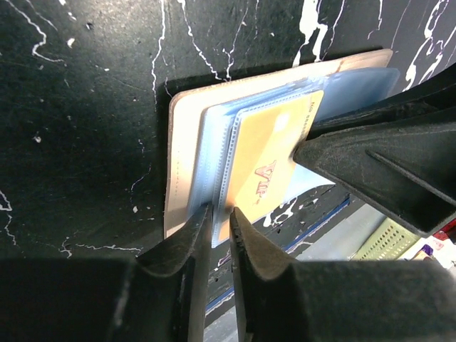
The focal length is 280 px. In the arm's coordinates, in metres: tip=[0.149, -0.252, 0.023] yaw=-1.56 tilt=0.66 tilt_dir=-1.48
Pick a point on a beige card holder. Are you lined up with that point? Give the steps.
Beige card holder: at (187, 106)
Going straight down, the gripper lands at: (219, 208)
Gap right in the image: about -0.009 m
Gap up in the image: about 0.065 m
Image right, in the arm's axes = (cos(yaw), sin(yaw)) = (cos(-1.56), sin(-1.56)) = (0.011, -1.000)
Image up, in the arm's axes = (-sin(yaw), cos(yaw)) = (1.000, 0.011)
Move = gap right * image right + gap up * image up = -0.009 * (0.011, -1.000) + 0.065 * (1.000, 0.011) = (0.065, 0.010) m
Target = tip + move = (0.149, -0.252) + (0.065, 0.010) = (0.214, -0.242) m
Length of the move = sqrt(0.065^2 + 0.010^2) = 0.066 m
Lined up (within 0.02 m)? 0.066 >= 0.02, so no
